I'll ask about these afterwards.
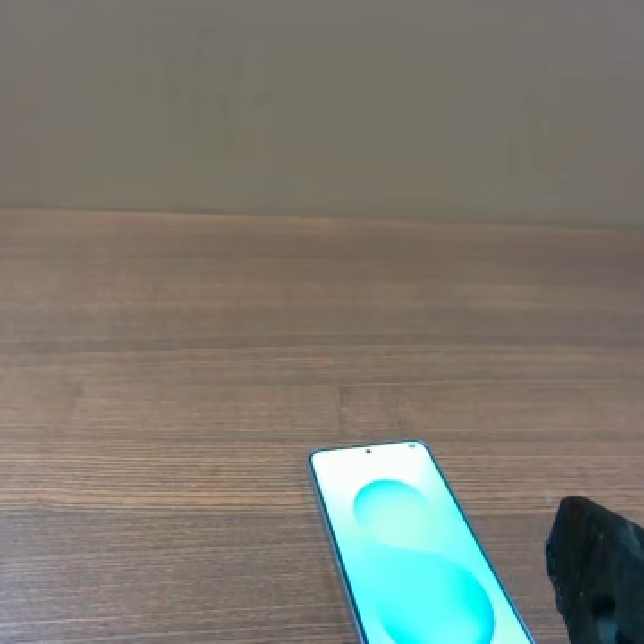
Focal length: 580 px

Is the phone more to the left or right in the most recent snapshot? Right.
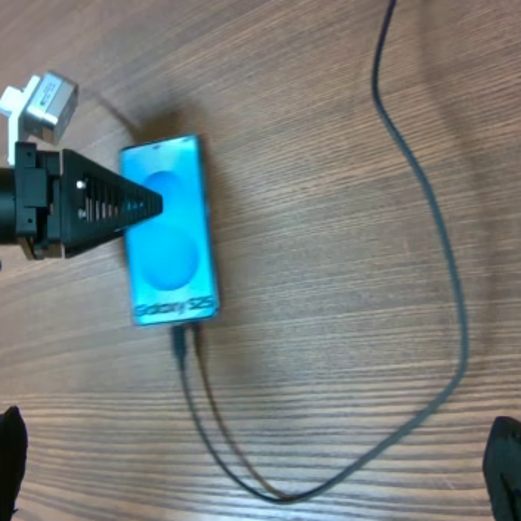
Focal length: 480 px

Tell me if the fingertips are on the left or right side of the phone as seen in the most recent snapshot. Right.
